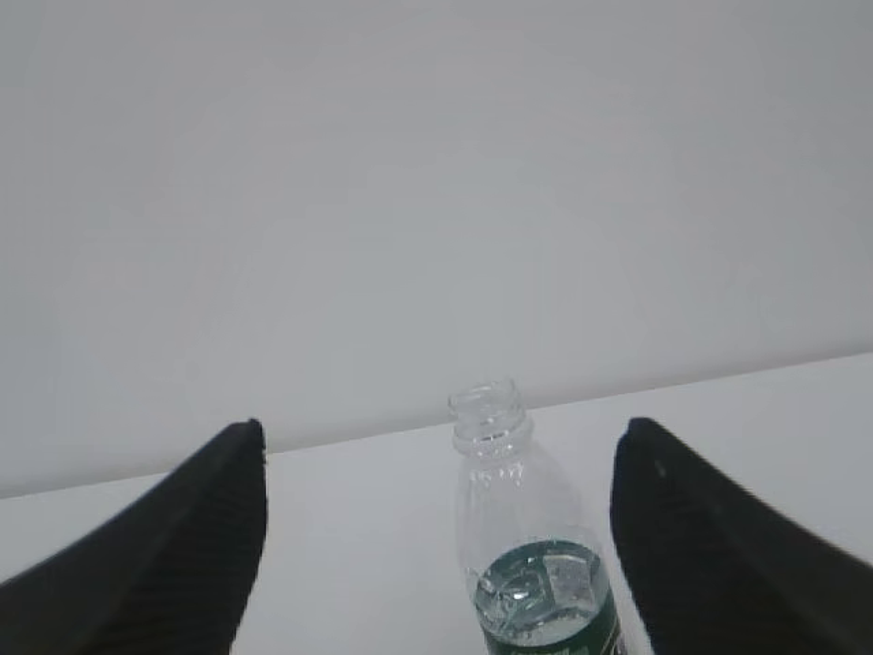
<question>What's the offset between my fingertips and the bottle at (532,565), per axis of my own frame? Reply in plain English.</question>
<answer>The arm brings its fingertips to the bottle at (532,565) by translating the gripper 41 millimetres right, 133 millimetres down and 100 millimetres forward.</answer>
